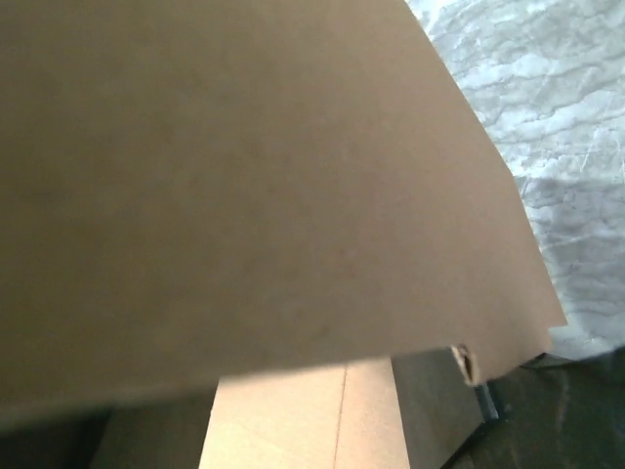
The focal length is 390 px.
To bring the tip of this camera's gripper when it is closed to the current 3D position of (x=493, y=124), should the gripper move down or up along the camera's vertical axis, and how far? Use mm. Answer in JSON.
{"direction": "up", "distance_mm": 66}

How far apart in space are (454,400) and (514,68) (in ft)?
0.507

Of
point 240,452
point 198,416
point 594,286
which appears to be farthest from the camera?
point 240,452

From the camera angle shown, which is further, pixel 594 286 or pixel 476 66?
pixel 476 66

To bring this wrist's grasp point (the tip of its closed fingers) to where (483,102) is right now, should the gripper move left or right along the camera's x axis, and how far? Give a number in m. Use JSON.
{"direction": "right", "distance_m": 0.079}

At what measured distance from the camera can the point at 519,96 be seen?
16.4cm

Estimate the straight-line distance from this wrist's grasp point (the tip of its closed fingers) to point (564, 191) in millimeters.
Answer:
107

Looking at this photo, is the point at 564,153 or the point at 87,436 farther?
the point at 564,153

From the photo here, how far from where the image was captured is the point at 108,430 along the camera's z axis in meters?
0.065

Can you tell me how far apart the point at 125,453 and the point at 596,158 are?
0.573ft

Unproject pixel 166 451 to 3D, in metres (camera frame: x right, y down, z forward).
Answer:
(-0.035, 0.050, 0.086)

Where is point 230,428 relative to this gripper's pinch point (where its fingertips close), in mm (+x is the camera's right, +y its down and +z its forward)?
(-45, 93, 67)

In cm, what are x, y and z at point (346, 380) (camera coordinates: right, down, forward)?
(1.3, 7.1, 18.4)

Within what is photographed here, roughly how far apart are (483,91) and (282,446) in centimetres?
19.8

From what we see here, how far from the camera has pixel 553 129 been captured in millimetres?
155

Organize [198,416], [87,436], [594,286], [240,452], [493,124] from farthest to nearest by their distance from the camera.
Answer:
1. [240,452]
2. [493,124]
3. [594,286]
4. [198,416]
5. [87,436]

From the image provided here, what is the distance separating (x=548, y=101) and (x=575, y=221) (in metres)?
0.051

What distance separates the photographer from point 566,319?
5.61 inches

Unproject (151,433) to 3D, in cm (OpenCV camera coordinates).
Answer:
(-3.4, 4.1, 7.8)

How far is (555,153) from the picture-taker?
0.153 metres

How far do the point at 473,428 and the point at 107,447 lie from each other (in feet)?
0.204

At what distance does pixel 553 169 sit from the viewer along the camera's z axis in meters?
0.153

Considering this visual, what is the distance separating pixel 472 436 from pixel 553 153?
0.131 meters

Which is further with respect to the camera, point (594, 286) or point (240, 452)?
point (240, 452)

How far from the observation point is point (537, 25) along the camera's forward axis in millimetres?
164

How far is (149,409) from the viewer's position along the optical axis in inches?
3.04

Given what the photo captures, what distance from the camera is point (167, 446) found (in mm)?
86
